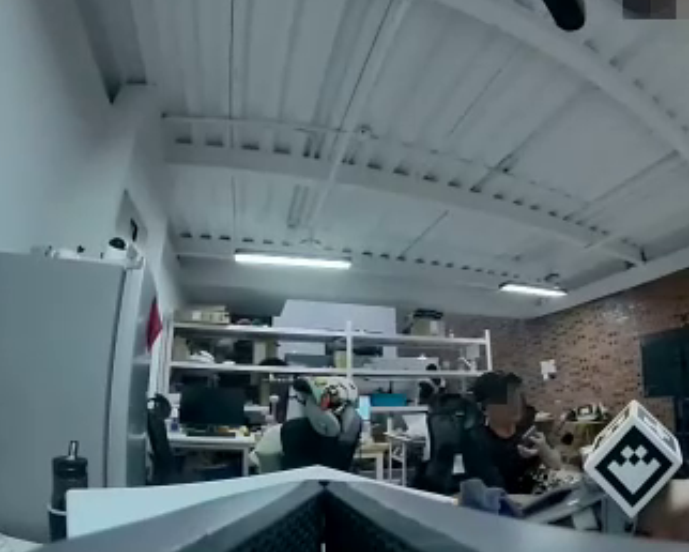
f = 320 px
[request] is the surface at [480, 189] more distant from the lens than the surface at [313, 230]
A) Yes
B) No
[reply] B)
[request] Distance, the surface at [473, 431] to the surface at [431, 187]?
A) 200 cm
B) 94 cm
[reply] A)
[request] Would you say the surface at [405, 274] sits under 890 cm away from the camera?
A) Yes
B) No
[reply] A)
